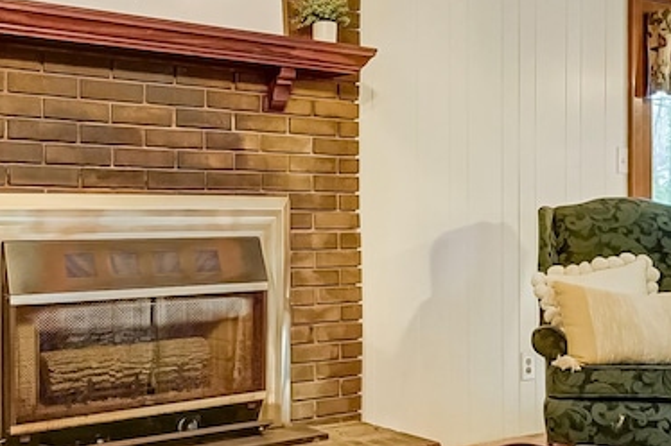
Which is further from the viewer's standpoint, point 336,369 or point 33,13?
point 336,369

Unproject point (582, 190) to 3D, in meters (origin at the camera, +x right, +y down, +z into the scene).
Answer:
(1.10, -0.14, 4.06)

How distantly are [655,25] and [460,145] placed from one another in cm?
132

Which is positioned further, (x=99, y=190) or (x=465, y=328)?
(x=465, y=328)

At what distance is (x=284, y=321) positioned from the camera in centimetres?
297

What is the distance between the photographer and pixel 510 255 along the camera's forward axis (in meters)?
3.77

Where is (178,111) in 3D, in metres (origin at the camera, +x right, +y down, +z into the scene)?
(-0.50, -0.35, 2.80)

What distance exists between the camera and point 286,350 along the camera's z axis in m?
2.96

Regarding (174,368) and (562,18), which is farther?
(562,18)

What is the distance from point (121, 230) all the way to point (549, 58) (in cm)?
214

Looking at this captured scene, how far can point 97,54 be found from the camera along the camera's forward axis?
263 cm

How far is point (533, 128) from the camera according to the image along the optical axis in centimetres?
387

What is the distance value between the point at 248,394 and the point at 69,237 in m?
0.77

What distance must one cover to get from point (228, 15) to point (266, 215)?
668 mm

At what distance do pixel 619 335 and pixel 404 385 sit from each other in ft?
2.84

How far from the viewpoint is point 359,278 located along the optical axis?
127 inches

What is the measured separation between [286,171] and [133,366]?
0.86 metres

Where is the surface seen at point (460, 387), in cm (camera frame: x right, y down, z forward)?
(49, 65, 358)

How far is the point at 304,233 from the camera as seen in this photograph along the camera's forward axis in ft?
10.1

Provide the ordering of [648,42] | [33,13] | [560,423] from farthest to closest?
[648,42], [560,423], [33,13]

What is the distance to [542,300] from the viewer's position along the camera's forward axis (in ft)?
10.0

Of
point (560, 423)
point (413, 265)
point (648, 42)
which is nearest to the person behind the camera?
point (560, 423)

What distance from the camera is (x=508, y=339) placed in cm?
376
